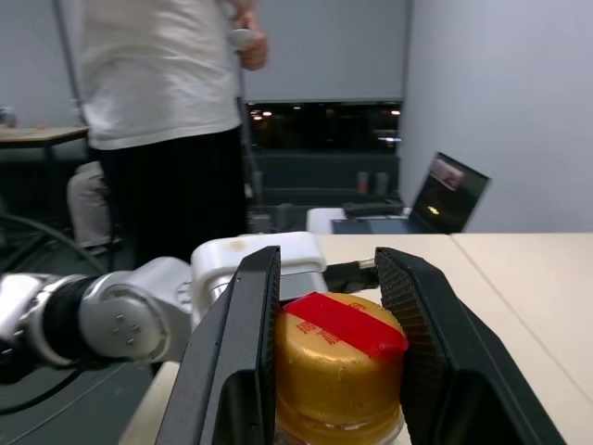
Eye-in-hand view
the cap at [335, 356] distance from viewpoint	72 millimeters.
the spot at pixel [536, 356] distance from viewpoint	369 millimeters.
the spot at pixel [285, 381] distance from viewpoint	78 millimeters.
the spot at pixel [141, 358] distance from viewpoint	247 millimeters.
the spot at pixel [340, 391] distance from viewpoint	74 millimeters.
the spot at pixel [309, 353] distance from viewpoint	71 millimeters.
